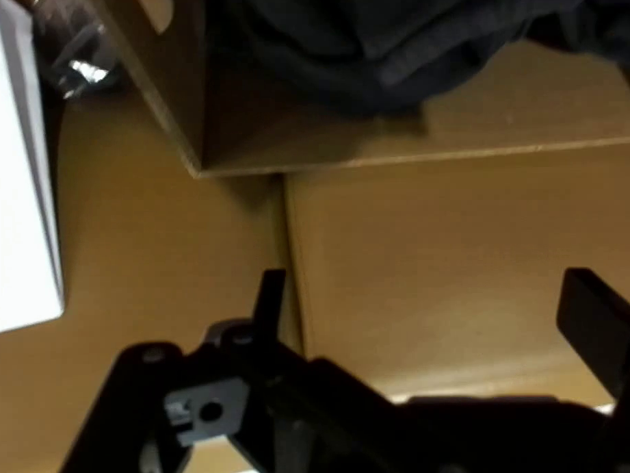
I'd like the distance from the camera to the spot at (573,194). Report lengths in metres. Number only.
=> 0.434
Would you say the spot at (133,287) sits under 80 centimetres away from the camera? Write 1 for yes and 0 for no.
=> 1
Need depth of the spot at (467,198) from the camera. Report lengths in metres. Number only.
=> 0.446
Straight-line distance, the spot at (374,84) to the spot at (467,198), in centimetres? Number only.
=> 13.6
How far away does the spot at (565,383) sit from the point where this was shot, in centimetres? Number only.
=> 40.3
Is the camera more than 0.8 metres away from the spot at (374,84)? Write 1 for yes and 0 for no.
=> 0
